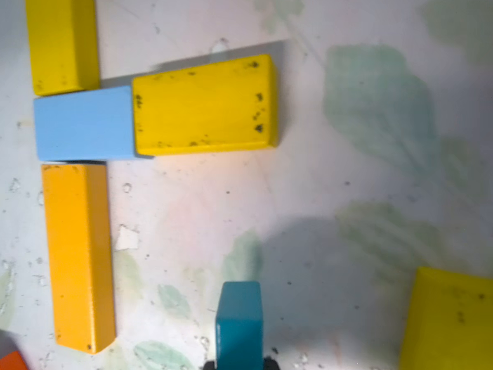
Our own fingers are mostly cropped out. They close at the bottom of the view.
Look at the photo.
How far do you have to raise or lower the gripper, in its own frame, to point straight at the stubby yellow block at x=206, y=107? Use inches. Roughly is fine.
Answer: 3 inches up
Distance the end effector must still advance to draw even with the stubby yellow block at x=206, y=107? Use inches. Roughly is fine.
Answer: 2 inches
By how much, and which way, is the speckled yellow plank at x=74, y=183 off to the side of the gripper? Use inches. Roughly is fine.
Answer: 3 inches left
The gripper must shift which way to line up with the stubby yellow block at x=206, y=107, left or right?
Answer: left
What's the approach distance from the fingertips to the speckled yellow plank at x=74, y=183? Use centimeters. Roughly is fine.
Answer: 6 centimeters
